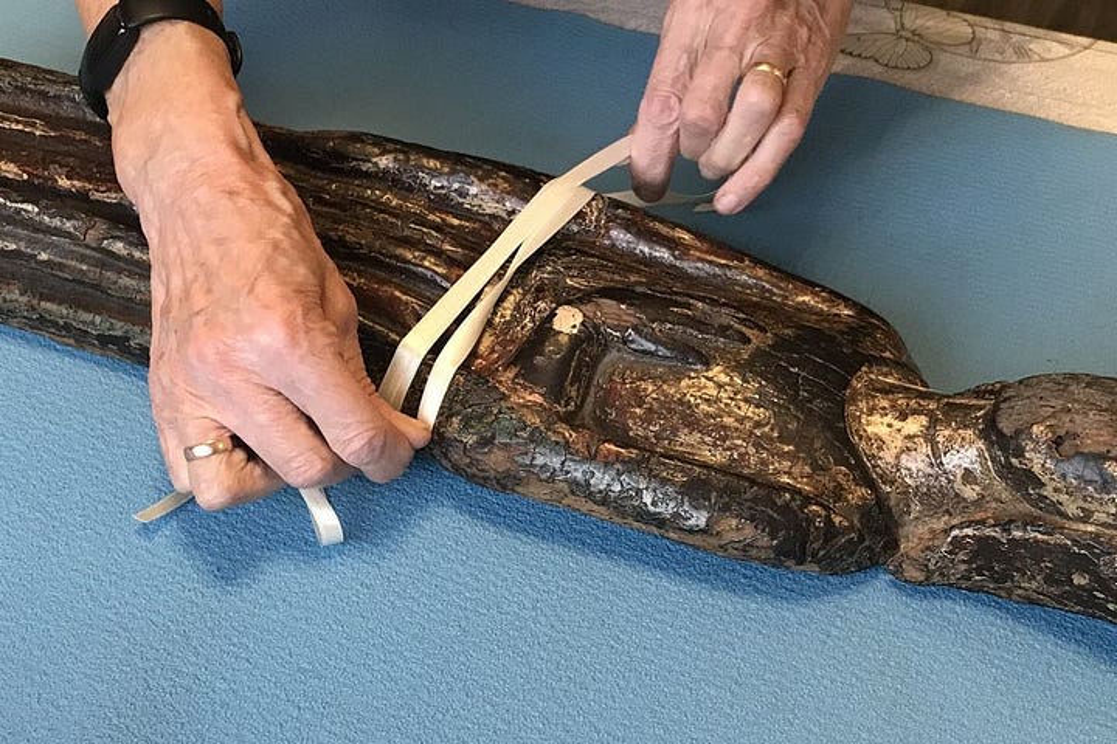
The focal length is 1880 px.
[request] Can you tell how far the cream fabric tape at (456,304) is from the camera? Answer in a sentence.
[reply] The depth is 85.4 centimetres.
[request] I'd like the distance from the camera to the spot at pixel (1108,515). Answer in a sentence.
[reply] The spot at pixel (1108,515) sits about 78.7 centimetres away.
[request] Guess how far the spot at pixel (930,609) is from the lens. Answer in a sentence.
[reply] I'd estimate 84.9 centimetres.
[request] At what distance from the camera does the spot at pixel (1041,485) appear? Answer in a sentence.
[reply] That's 79.4 centimetres.
[request] So how far away from us is the spot at pixel (923,509) in this picture? Answer in a sentence.
[reply] The spot at pixel (923,509) sits about 82.8 centimetres away.
